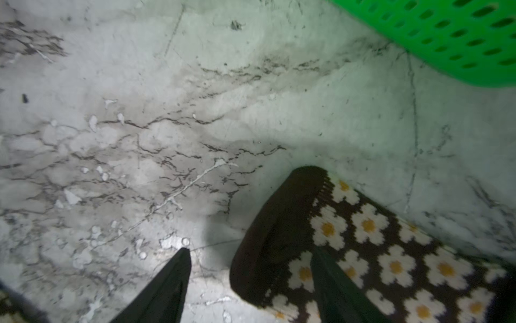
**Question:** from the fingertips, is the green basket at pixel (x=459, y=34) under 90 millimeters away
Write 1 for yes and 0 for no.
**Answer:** 0

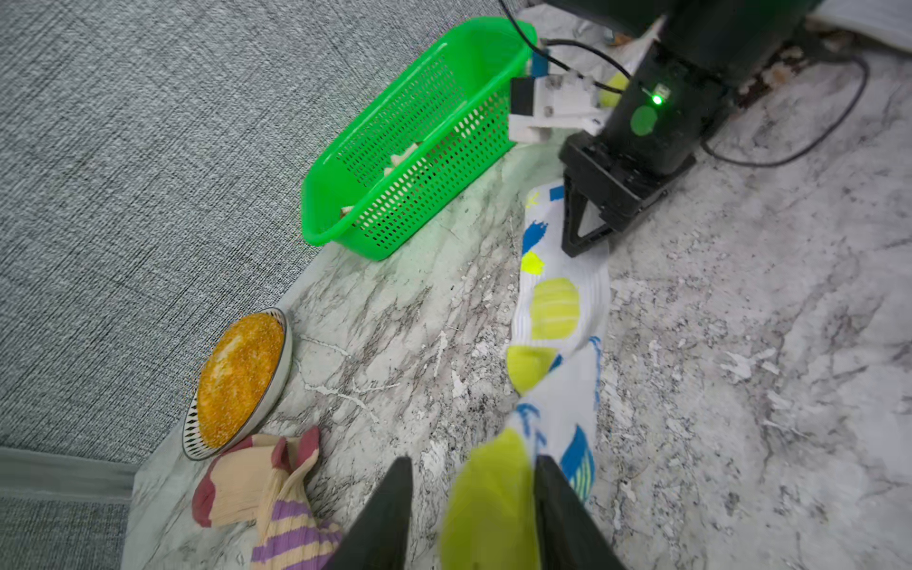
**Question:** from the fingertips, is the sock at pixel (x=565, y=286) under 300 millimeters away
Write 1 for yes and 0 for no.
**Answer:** 1

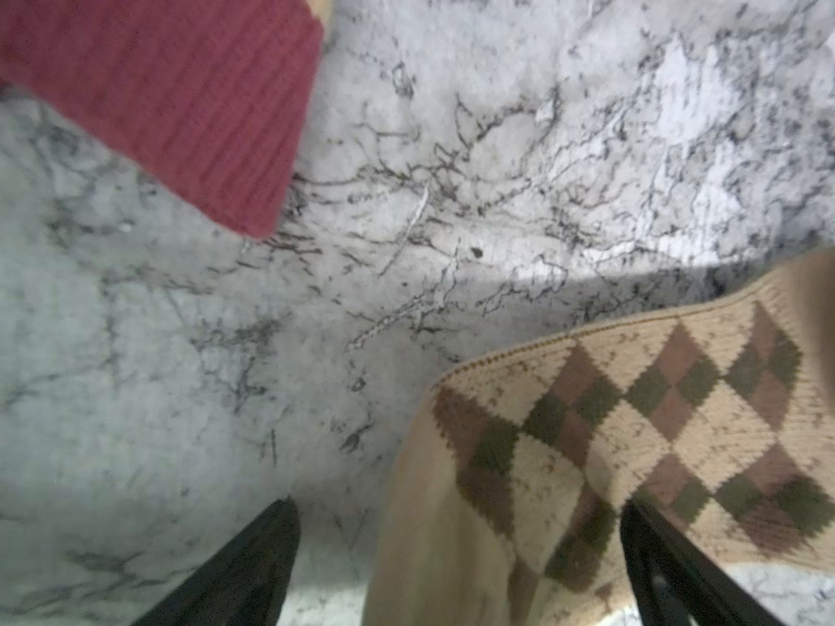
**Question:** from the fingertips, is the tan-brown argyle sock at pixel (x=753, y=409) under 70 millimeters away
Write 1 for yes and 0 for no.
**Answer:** 0

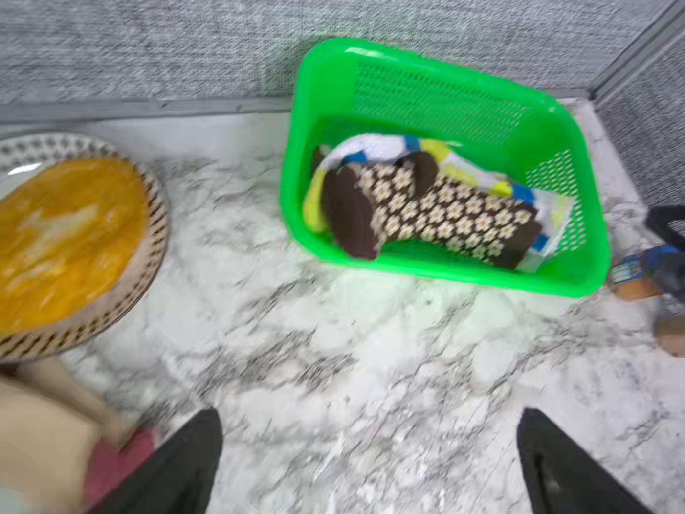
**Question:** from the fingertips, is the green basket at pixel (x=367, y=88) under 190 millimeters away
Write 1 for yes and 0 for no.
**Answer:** 0

